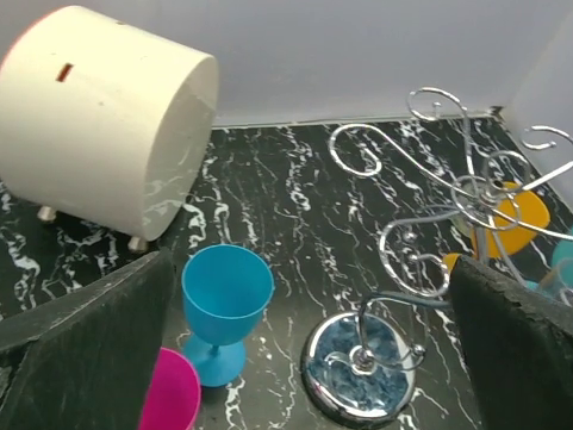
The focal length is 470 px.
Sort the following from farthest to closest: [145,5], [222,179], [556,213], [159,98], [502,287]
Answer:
1. [556,213]
2. [222,179]
3. [145,5]
4. [159,98]
5. [502,287]

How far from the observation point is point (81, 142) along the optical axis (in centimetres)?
47.2

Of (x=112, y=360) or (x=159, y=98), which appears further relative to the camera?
(x=159, y=98)

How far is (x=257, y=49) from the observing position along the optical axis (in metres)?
0.759

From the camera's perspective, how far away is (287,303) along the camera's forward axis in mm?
627

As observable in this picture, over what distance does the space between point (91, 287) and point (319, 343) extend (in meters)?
0.494

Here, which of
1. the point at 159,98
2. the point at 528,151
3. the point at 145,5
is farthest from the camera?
the point at 528,151

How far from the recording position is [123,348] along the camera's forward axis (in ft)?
0.375

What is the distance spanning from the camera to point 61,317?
9.3 cm

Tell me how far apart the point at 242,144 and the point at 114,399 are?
2.344 feet

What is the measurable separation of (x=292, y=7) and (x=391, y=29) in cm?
19.4

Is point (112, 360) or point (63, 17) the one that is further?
point (63, 17)

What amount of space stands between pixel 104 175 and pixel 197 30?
32.8 centimetres

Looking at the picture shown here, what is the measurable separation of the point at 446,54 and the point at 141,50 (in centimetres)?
61.9

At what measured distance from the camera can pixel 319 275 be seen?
0.663 metres

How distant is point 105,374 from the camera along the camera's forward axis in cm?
10.5

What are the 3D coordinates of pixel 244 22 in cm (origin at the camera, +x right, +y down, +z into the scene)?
(-6.4, -29.8, 71.6)

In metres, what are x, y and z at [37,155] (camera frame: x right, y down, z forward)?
(-0.253, -0.061, 0.488)

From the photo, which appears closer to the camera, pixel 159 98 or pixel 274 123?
pixel 159 98

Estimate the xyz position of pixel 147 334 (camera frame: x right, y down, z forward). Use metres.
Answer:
(-0.037, 0.032, 0.129)

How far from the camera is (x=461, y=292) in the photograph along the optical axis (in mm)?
134

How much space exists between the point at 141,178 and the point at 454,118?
29.24 inches

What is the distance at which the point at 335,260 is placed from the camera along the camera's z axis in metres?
0.686
